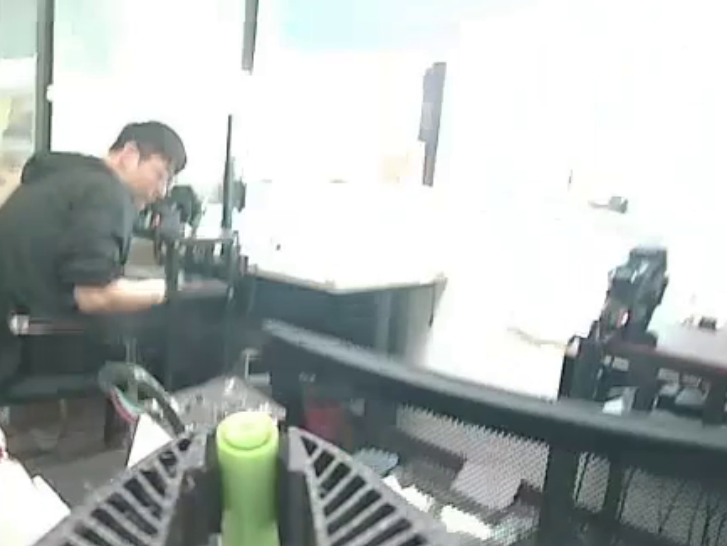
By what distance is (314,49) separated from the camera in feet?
9.60

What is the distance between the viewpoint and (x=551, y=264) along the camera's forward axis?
7.603 feet

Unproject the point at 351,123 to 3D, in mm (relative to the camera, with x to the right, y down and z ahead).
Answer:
(-45, -543, 2806)

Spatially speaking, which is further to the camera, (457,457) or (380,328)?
(380,328)

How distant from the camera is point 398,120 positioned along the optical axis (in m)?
2.69

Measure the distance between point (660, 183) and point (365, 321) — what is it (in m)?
0.88

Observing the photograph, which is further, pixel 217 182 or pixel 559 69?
pixel 217 182

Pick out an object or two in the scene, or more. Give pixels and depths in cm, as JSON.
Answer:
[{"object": "marker", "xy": [251, 494], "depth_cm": 11.8}]

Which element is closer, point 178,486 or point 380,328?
point 178,486

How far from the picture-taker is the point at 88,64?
2.62m

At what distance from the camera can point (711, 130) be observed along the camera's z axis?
2.05 m

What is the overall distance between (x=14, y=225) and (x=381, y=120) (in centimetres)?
143.9

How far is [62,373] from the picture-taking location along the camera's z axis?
1816 millimetres

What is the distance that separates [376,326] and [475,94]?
2.683 ft

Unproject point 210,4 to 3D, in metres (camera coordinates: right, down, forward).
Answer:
(-0.574, -1.007, 2.870)

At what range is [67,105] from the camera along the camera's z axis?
257.4cm

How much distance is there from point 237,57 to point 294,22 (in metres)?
0.26

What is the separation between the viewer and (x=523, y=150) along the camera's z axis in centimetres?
239.8
